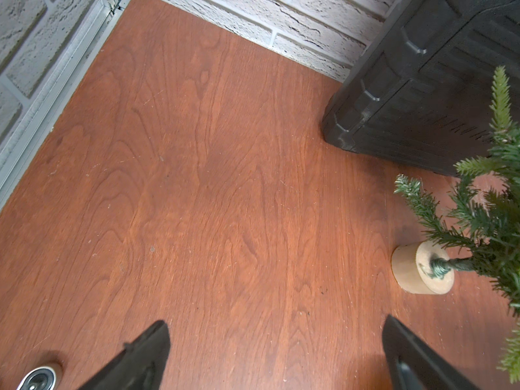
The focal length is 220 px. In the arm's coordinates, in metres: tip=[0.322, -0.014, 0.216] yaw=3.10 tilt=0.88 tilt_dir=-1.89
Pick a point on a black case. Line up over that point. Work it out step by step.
Black case: at (409, 112)
Spot straight below the gripper: (227, 302)
Error right in the picture ~ 0.213 m
Error up in the picture ~ 0.225 m
Picture right, in the arm's axes = (cos(yaw), sin(yaw)) = (cos(3.10), sin(3.10)) = (-0.999, 0.042)
Picture up, in the arm's axes = (-sin(yaw), cos(yaw)) = (-0.042, -0.999)
Move = error right * picture right + error up * picture up = 0.213 * (-0.999, 0.042) + 0.225 * (-0.042, -0.999) = (-0.222, -0.216) m
Goal = tip + move = (0.322, -0.014) + (-0.222, -0.216) = (0.100, -0.230) m
Length of the move = sqrt((-0.222)**2 + (-0.216)**2) = 0.310 m
Lined up before moving (within 0.02 m)? 0.310 >= 0.02, so no
